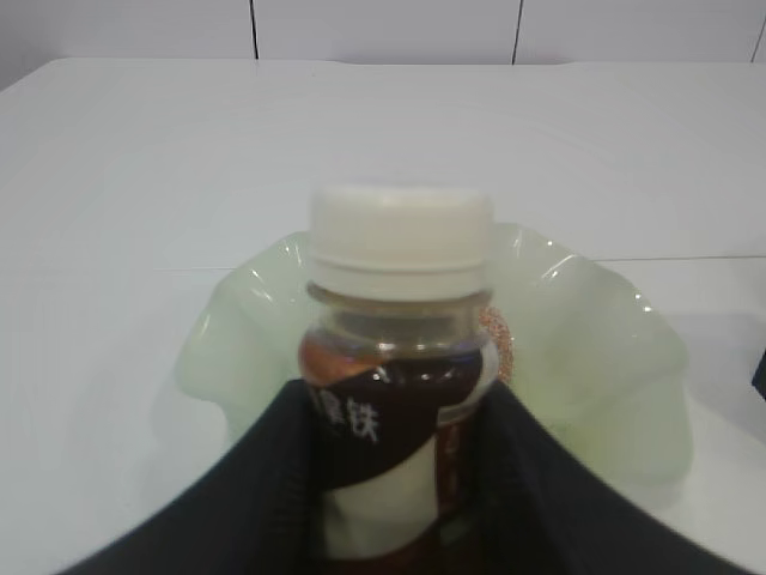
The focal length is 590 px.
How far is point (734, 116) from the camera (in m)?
0.725
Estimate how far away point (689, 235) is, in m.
0.464
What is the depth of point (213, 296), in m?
0.282
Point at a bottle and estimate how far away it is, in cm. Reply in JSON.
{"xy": [397, 358], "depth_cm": 9.7}
